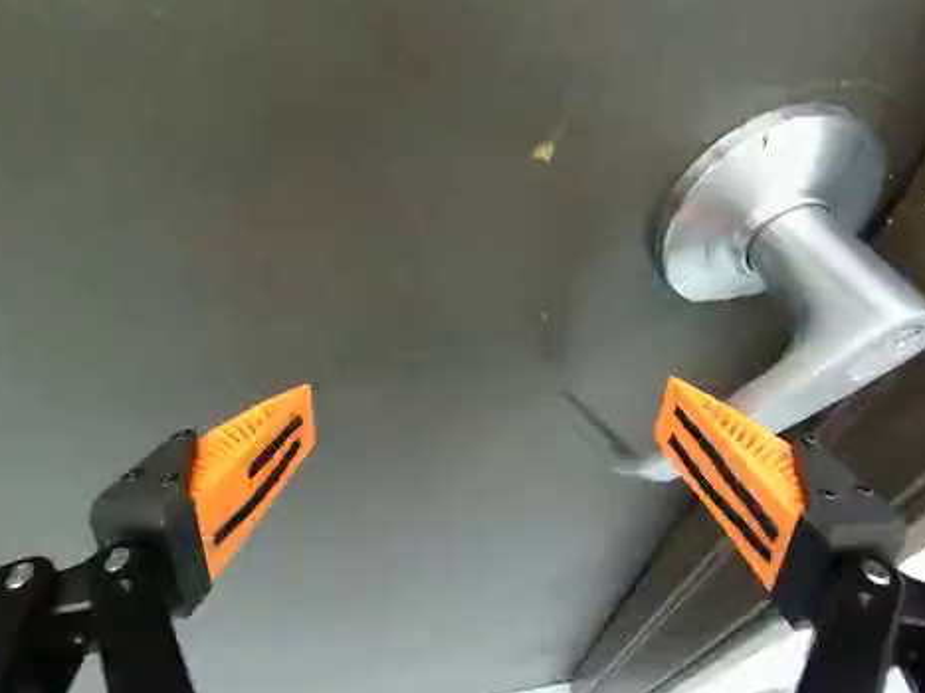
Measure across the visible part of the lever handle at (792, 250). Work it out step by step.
Actual span ≈ 9.2 cm
Opposite edges: (731, 130), (861, 386)
Span in the image = √((861 − 731)² + (386 − 130)²) = 287 px
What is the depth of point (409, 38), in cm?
13.0
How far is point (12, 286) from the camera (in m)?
0.159
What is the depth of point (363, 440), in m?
0.249
